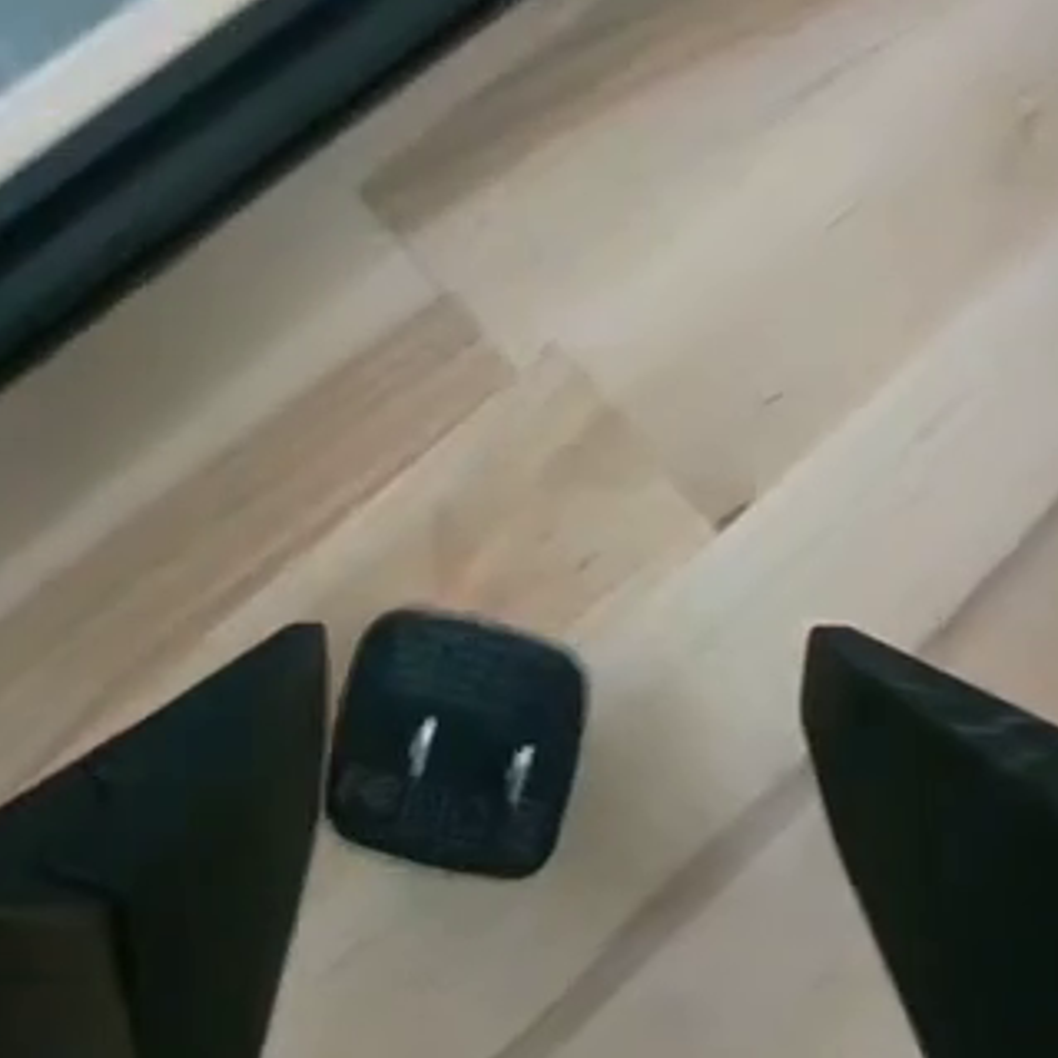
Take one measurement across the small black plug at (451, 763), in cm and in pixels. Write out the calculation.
Physical span ≈ 3.1 cm
Opposite edges: (427, 862), (486, 624)
Span in pixels = √((486 − 427)² + (862 − 624)²) = 245 px
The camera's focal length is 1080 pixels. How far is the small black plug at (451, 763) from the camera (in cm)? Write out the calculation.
Depth = focal length × physical span / span in pixels = 1080 × 3.1 / 245 = 13.7 cm
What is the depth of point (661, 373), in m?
0.188
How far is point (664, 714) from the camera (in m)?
0.180
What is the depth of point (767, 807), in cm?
18.0
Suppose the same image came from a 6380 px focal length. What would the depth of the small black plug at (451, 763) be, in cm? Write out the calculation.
Depth = focal length × physical span / span in pixels = 6380 × 3.1 / 245 = 80.7 cm
